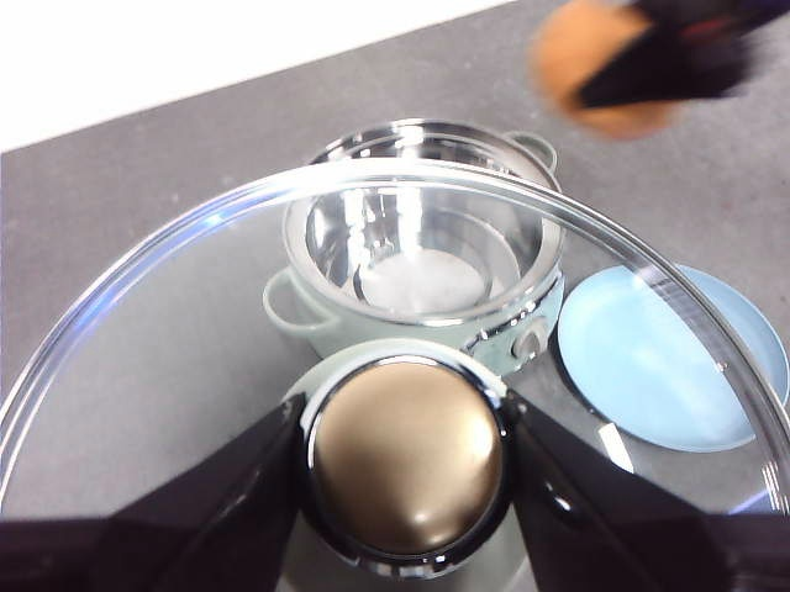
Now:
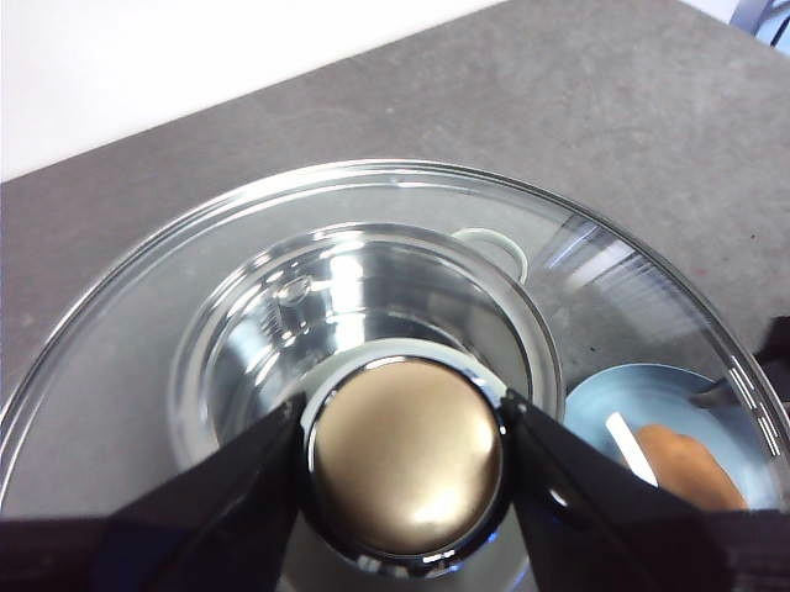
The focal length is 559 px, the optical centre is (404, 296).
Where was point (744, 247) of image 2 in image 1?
[773, 190]
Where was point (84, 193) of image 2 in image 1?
[218, 115]
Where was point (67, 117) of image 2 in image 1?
[210, 55]
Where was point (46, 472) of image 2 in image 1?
[180, 298]
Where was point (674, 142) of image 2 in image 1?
[724, 102]
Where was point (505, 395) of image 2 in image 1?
on the gripper
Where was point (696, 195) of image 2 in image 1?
[736, 146]
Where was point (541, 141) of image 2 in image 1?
hidden
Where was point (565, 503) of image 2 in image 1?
on the gripper
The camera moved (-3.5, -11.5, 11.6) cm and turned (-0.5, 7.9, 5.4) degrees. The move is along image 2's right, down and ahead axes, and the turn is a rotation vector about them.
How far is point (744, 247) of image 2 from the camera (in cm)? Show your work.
Same point in image 1: (773, 190)
Lens distortion: small
Corrected for the turn = (773, 190) rotated by (0.5, -7.9, -5.4) degrees = (661, 165)
Disparity in x = 661 - 744 = -83 px
Pixels from centre = 661 - 404 = 257 px
Depth = (focal length * move right - pixels from centre * move ahead) / disparity = (559 * (-3.5) - 257 * 11.6) / (-83) = (-1956.5 - 2981.2) / (-83) = -4937.7 / (-83) = 59.5 cm
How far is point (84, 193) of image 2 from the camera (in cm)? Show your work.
Same point in image 1: (218, 115)
Lens distortion: small
Corrected for the turn = (218, 115) rotated by (0.5, -7.9, -5.4) degrees = (109, 122)
Disparity in y = 122 - 193 = -71 px
Pixels from centre = 122 - 296 = -174 px
Depth = (focal length * move down - pixels from centre * move ahead) / disparity = (559 * (-11.5) - (-174) * 11.6) / (-71) = (-6428.5 - (-2018.4)) / (-71) = -4410.1 / (-71) = 62.1 cm
